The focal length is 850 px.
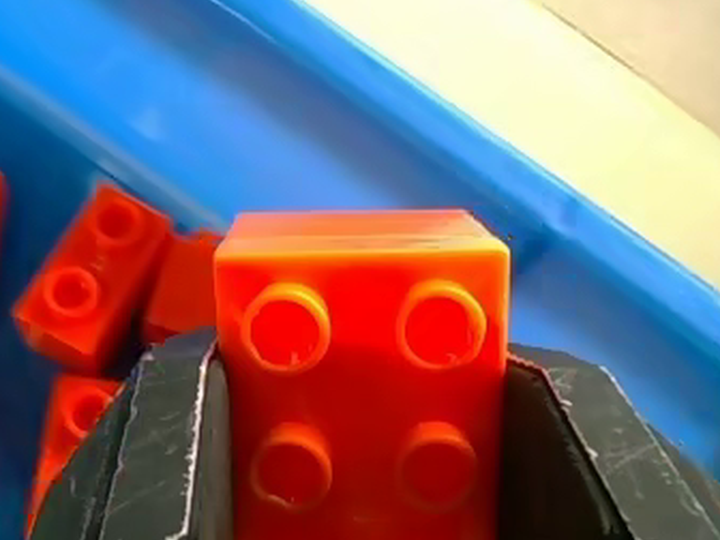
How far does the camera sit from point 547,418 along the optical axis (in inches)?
3.11

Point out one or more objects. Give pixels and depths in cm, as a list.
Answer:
- orange brick [361,391]: 9.0 cm

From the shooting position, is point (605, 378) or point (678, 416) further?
point (678, 416)

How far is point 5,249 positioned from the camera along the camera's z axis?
16.5 centimetres

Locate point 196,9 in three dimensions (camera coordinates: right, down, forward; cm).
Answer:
(-2.6, -4.1, 13.6)

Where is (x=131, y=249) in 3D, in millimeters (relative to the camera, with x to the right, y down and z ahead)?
(-43, -4, 157)

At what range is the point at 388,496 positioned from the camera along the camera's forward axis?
0.09m

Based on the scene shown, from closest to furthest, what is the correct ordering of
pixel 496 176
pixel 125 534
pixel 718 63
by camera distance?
pixel 125 534 → pixel 496 176 → pixel 718 63

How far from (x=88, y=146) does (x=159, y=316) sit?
0.04 m

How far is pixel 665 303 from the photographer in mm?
124

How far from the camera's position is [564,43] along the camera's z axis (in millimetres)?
233

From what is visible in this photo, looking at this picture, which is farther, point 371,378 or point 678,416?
point 678,416

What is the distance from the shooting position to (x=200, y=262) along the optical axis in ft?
0.53

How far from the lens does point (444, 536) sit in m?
0.09

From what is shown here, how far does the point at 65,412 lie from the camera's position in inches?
5.79

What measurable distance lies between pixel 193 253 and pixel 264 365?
0.08 m

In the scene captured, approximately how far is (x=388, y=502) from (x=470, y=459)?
0.01 m
